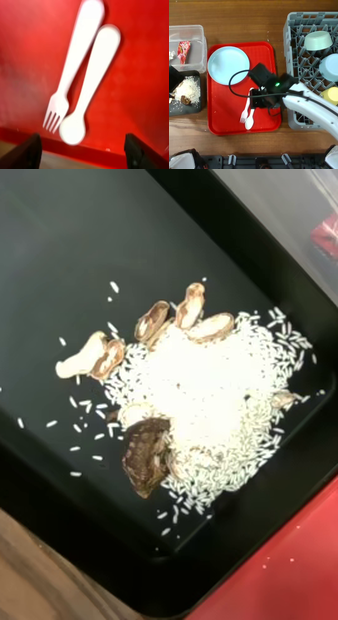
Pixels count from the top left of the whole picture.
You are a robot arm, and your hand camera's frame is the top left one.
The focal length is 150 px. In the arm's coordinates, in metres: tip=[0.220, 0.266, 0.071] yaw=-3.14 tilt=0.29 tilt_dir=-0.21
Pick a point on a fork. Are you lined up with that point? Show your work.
Fork: pixel (73, 71)
Going straight down, the gripper lands at: (104, 89)
Offset right in the picture ≈ -0.036 m
Offset up in the picture ≈ 0.019 m
Picture right, in the arm's axes = (cos(yaw), sin(yaw)) = (cos(-3.14), sin(-3.14)) = (-1.000, -0.002)
Picture up, in the arm's axes = (-sin(yaw), cos(yaw)) = (0.002, -1.000)
Move = offset right × picture right + offset up × picture up = -0.036 × (-1.000, -0.002) + 0.019 × (0.002, -1.000) = (0.036, -0.019) m
Goal = tip + move = (0.220, 0.266) + (0.036, -0.019) = (0.256, 0.247) m
Length of the move = √(0.036² + (-0.019)²) = 0.041 m
Lined up (within 0.02 m)? 0.041 ≥ 0.02, so no
